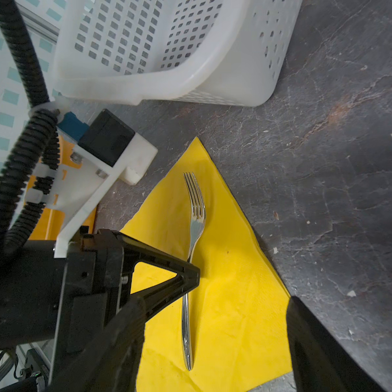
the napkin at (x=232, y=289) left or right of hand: Right.
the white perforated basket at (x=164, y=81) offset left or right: Left 1 inch.
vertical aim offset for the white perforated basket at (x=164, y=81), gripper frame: Up 3 inches.
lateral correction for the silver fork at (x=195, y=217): Left.
